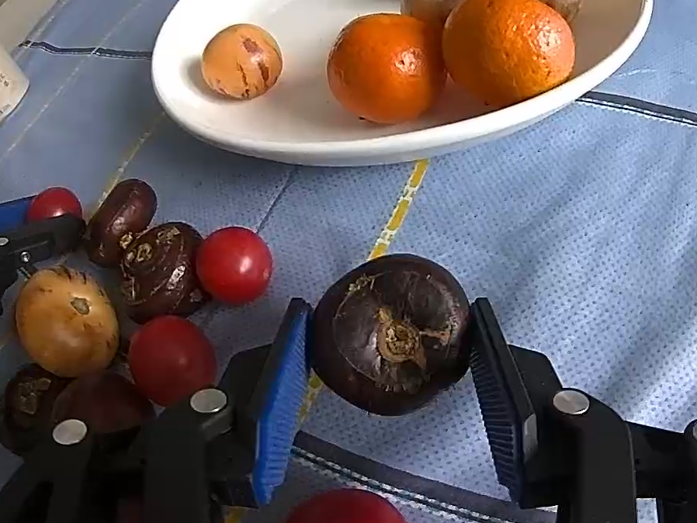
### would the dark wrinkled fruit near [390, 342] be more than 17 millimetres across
Yep.

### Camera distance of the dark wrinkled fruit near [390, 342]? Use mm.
105 millimetres.

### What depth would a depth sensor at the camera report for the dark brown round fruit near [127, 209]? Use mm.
173 millimetres.

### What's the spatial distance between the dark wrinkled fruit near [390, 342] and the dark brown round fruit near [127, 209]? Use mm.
129 millimetres.

